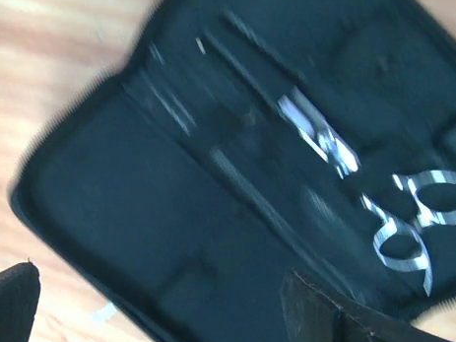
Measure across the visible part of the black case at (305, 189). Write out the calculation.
Actual size ≈ 21.9 cm
Opposite edges: (140, 39), (433, 305)
Size in pixels = √((433 − 140)² + (305 − 39)²) = 396 px
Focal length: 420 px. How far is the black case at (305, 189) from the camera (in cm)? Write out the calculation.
Distance = focal length × actual size ÷ size in pixels = 420 × 21.9 ÷ 396 = 23.2 cm
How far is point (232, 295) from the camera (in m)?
0.25
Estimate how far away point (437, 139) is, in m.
0.21
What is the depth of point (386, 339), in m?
0.08
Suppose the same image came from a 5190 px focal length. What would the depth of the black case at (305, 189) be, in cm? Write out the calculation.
Distance = focal length × actual size ÷ size in pixels = 5190 × 21.9 ÷ 396 = 287.0 cm
